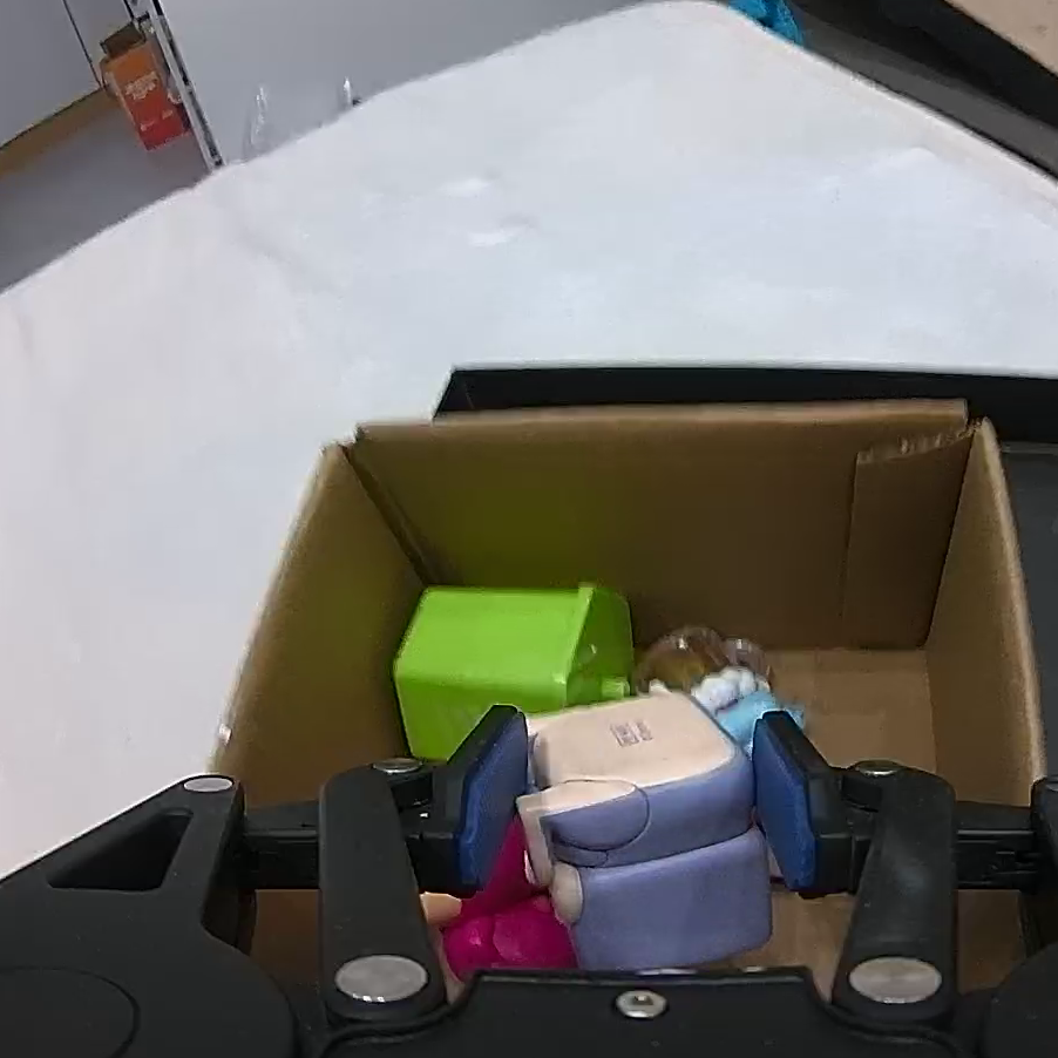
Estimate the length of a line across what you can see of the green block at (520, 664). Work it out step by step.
Actual size ~ 6.2 cm
Edge pixels: (393, 678), (634, 653)
Apparent size = sqrt((634 - 393)**2 + (678 - 653)**2) = 242 px
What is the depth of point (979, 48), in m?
0.48
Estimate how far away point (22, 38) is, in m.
1.73
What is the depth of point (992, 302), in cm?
34.9
